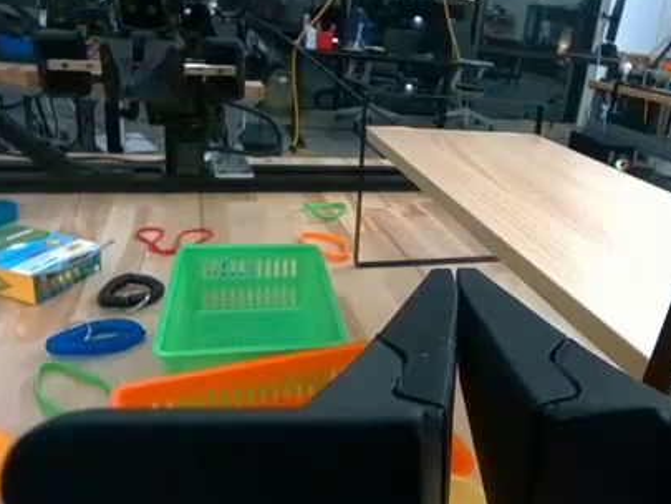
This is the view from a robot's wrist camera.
### Where's the green tray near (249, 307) relative to the claw, left or right?
left

### How far should I advance the hand so its fingertips are level with the green tray? A rough figure will do.
0.30 m

### How far above or below the gripper's pointing line does the green tray sit in the in-hand camera? A rough figure will do.
down by 0.18 m

